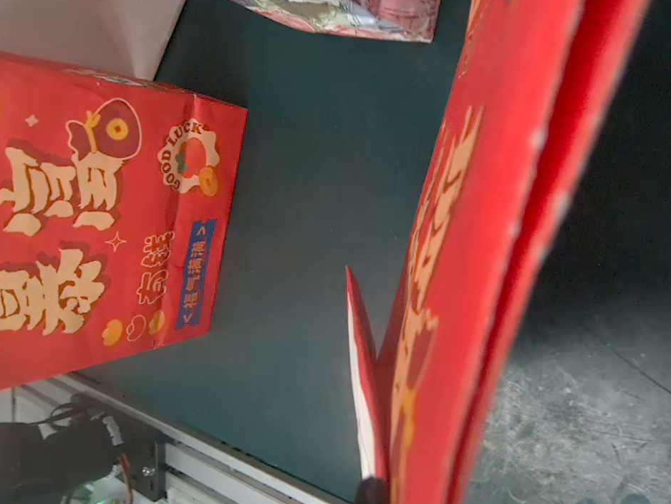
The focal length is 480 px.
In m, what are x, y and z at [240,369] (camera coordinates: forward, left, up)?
(0.464, 0.085, -0.101)

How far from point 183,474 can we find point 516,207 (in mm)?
551

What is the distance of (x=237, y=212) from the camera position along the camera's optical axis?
18.01 inches

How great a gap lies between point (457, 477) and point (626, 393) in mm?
247

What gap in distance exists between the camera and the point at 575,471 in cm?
27.6

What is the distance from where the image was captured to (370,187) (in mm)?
360

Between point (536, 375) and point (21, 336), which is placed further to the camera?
point (21, 336)

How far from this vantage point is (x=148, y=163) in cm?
38.5

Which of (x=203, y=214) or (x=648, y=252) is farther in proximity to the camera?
(x=203, y=214)

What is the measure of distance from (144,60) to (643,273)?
498mm

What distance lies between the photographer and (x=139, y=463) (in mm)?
558

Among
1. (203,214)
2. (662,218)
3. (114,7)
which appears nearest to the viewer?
(662,218)

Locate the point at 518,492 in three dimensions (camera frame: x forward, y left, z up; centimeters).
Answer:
(29.8, -11.6, -14.0)

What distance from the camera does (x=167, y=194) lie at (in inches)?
15.98

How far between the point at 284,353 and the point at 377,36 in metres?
0.252

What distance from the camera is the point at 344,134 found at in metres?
0.372

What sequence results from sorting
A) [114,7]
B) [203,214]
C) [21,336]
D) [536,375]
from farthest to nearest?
[114,7] → [203,214] → [21,336] → [536,375]

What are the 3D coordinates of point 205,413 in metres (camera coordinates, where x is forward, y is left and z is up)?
(0.503, 0.126, -0.149)

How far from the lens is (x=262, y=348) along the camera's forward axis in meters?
0.444

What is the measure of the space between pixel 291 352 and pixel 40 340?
18.3cm

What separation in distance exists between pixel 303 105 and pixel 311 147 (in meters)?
0.033

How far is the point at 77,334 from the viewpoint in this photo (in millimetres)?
392

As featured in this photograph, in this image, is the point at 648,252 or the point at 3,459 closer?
the point at 648,252
